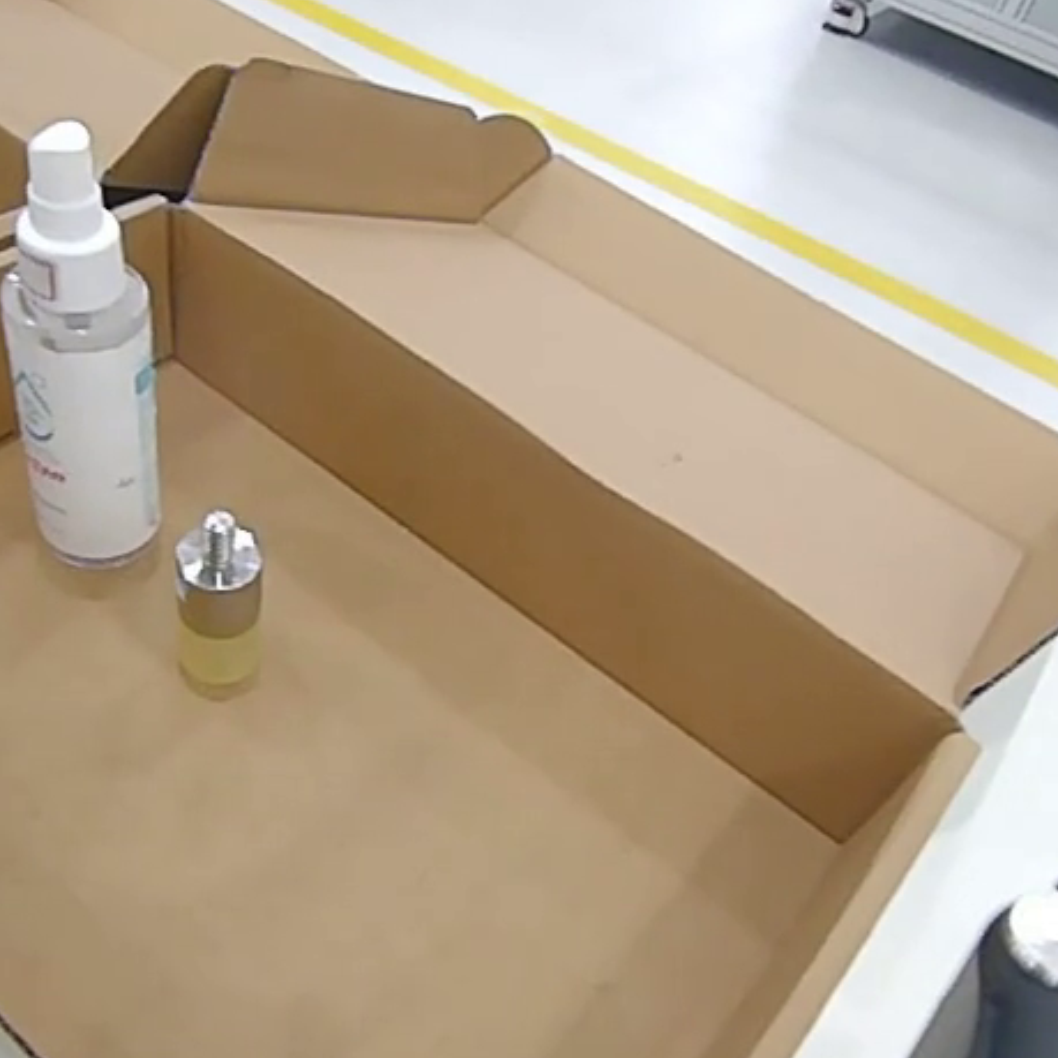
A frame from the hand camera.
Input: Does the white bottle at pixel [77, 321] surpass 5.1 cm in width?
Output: No
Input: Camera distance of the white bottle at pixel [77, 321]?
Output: 29.9 cm
